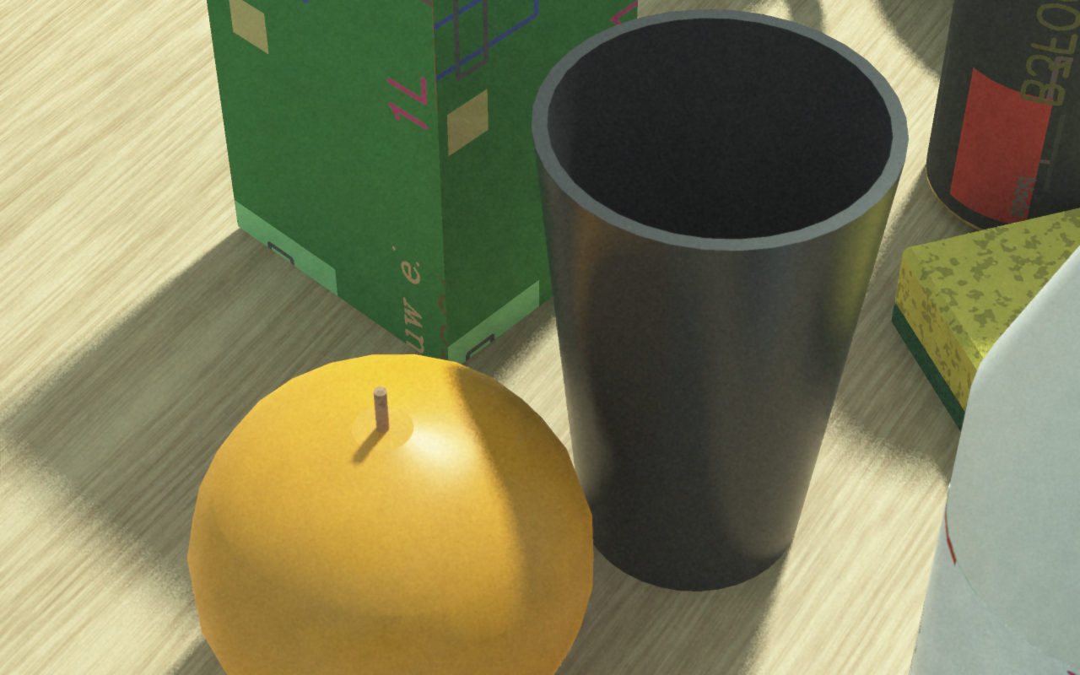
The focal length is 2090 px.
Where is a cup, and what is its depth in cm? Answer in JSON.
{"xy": [704, 321], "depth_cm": 39.0}
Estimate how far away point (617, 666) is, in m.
0.448
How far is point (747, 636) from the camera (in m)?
0.454
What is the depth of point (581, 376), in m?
0.425
